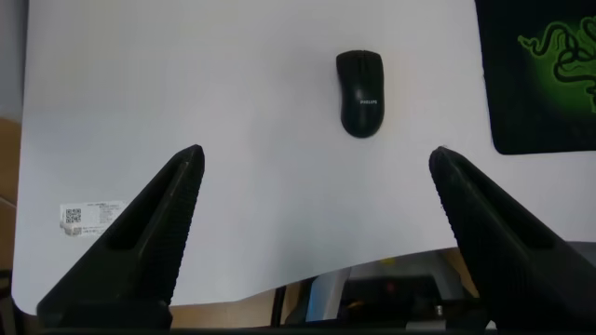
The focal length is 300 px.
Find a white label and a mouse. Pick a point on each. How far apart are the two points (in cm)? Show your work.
White label: pixel (91, 216), depth ≈ 34.9 cm
Mouse: pixel (359, 79), depth ≈ 36.4 cm
Offset across the image ≈ 35.6 cm
Depth offset = 36.4 - 34.9 = 1.5 cm
Distance = √(offset across the image² + depth offset²) = √(35.6² + 1.5²) = 35.6 cm
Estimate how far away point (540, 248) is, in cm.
7.5
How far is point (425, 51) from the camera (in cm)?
41.1
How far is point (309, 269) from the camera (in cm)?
36.4
